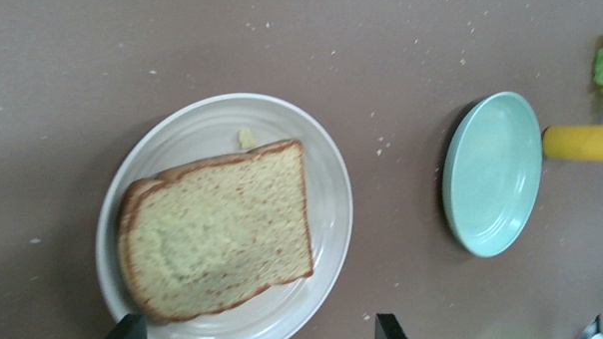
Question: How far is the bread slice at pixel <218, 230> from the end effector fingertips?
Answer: 4.6 in

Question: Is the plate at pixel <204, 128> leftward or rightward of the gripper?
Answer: Left

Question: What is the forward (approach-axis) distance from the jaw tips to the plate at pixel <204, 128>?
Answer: 4.5 in

